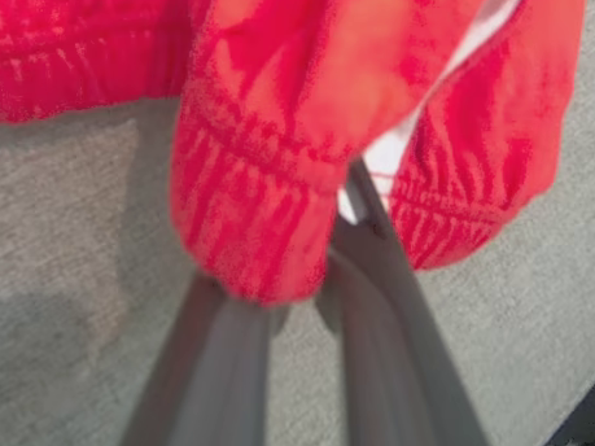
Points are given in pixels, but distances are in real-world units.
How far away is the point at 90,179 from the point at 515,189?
0.080 metres

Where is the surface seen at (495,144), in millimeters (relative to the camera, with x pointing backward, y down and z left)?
(-116, -14, -36)

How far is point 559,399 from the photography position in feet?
0.625

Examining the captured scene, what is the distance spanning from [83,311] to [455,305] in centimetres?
9.2

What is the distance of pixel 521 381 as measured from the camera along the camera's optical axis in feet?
0.595

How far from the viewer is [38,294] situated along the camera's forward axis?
0.388ft

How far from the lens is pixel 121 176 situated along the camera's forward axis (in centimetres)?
12.5

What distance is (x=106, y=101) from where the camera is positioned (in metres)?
0.114

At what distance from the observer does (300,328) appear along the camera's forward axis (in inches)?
5.75

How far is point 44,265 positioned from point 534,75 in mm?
97

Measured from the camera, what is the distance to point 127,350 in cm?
12.7

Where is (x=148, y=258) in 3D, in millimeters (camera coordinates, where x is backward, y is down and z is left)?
(-128, 7, 29)

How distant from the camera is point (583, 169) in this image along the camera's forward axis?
0.194 m

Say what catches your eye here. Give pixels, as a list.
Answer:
- garment (285, 55)
